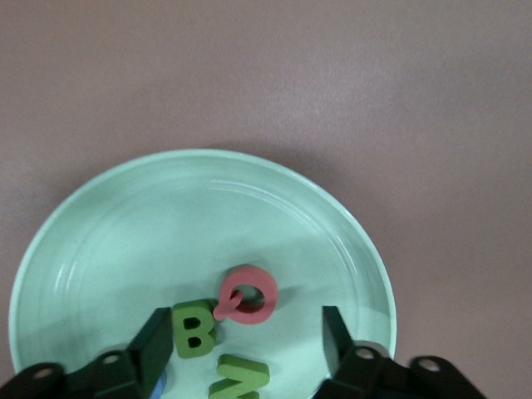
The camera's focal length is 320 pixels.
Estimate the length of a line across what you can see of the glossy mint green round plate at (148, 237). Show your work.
True size ≈ 17.9 cm
Edges: (18, 272), (386, 275)
Size in pixels = sqrt((386 - 18)^2 + (275 - 272)^2) = 368 px
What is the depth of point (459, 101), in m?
0.172
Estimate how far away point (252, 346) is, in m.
0.185
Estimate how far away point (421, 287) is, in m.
0.187
